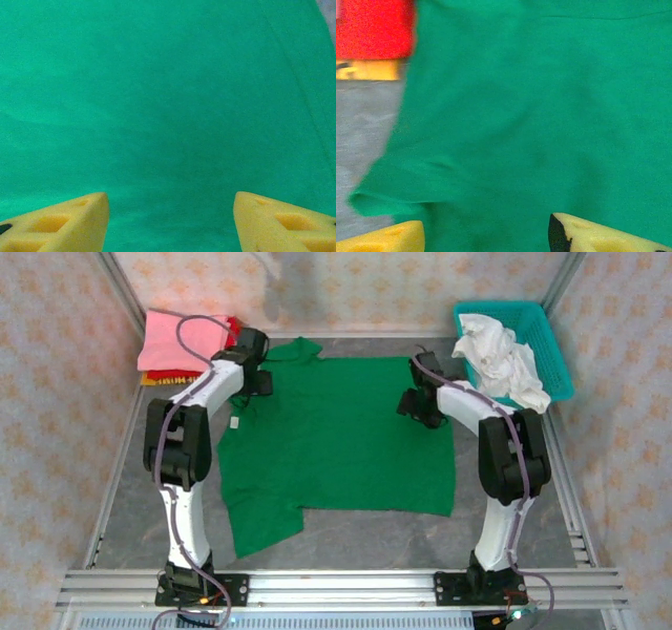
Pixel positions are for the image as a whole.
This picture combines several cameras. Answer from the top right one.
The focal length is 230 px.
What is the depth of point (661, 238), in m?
0.142
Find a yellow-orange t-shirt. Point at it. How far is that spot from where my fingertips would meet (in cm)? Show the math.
Where the fingertips would meet: pixel (485, 225), depth: about 9.4 cm
Yellow-orange t-shirt: pixel (351, 69), depth: about 15.4 cm
Forward = object depth - fingertip depth = 15.4 - 9.4 = 6.0 cm
Right of the fingertips: about -9.0 cm
Down from the fingertips: about -8.3 cm
Straight-line distance = sqrt(forward^2 + right^2 + down^2) = sqrt(6.0^2 + (-9.0)^2 + (-8.3)^2) = 13.6 cm
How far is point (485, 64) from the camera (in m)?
0.154
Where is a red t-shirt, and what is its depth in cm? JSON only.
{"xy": [357, 29], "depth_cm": 13.9}
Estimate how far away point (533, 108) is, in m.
0.151
